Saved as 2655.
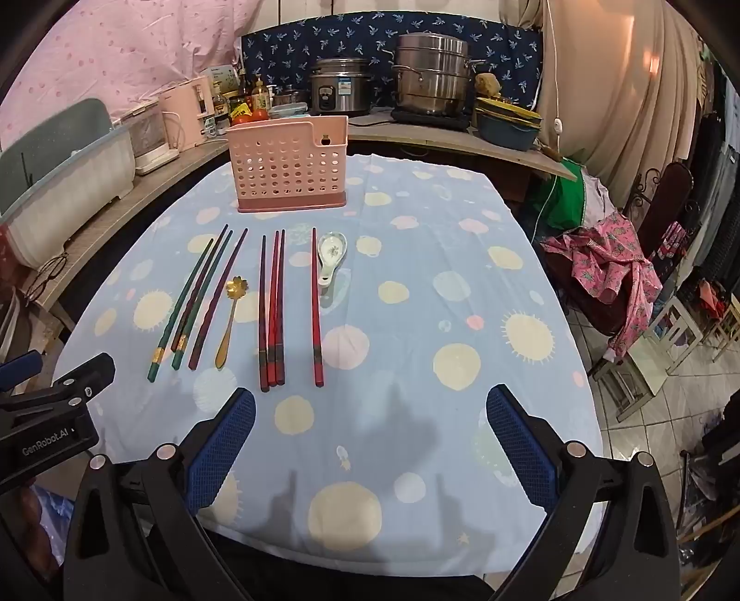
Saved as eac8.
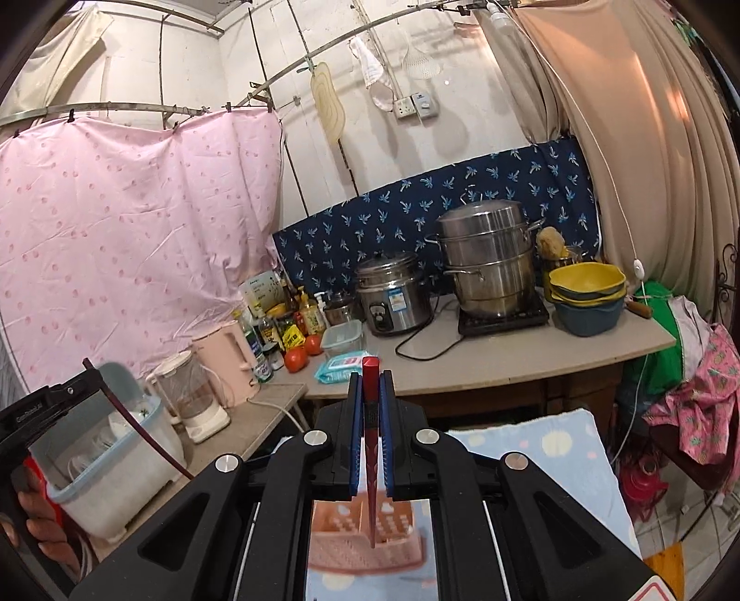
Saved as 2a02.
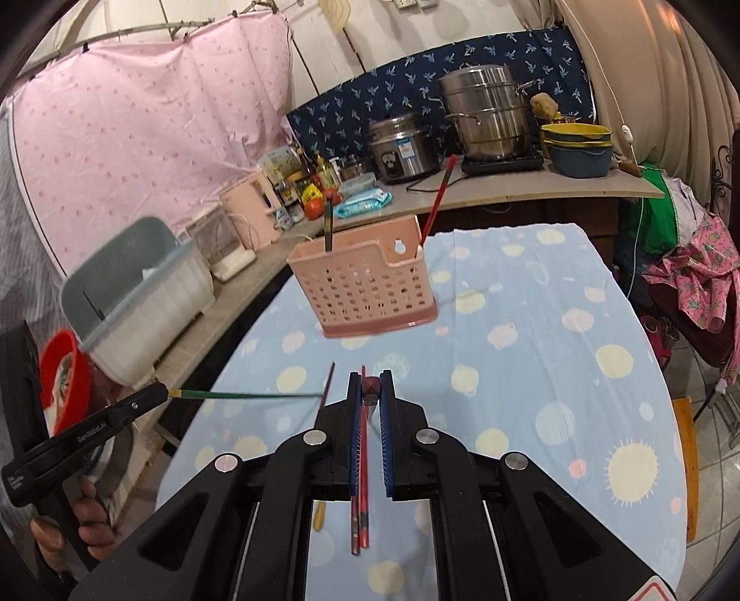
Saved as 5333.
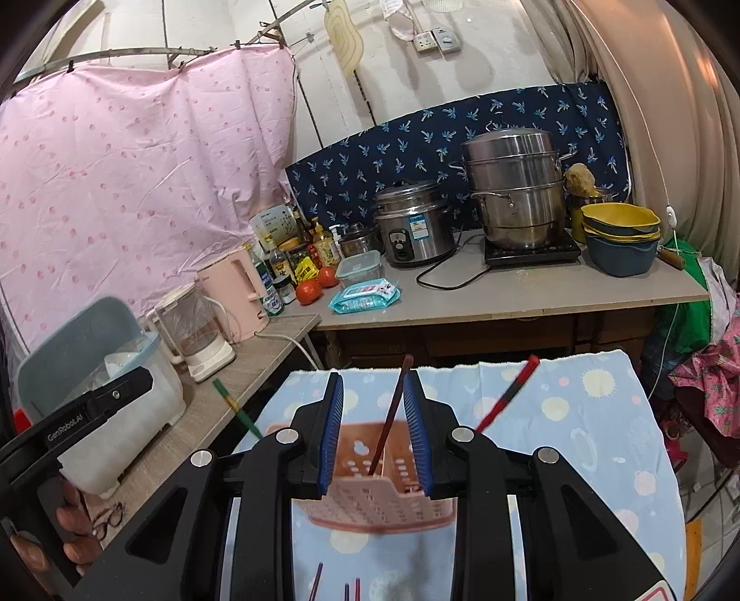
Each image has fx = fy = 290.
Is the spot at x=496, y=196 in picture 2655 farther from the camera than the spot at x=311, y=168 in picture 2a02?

No

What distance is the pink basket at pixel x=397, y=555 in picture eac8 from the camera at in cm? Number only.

26.0

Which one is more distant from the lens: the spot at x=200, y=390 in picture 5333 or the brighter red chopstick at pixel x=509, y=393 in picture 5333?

spot at x=200, y=390 in picture 5333

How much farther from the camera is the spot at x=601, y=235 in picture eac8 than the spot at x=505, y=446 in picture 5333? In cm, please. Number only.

44.0

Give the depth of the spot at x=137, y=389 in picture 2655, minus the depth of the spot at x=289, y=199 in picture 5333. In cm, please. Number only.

-107.1

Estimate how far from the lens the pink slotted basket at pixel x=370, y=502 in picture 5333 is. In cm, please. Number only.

22.7

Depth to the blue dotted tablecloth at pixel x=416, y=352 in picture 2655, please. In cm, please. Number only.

26.3

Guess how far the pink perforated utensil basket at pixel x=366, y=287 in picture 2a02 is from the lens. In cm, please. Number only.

39.2

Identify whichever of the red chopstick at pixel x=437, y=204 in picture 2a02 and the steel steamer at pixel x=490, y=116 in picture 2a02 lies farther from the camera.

steel steamer

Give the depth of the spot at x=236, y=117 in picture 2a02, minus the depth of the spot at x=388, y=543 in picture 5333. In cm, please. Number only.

71.7

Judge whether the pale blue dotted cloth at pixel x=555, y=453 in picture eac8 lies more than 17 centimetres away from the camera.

Yes

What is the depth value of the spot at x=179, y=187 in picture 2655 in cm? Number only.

53.2

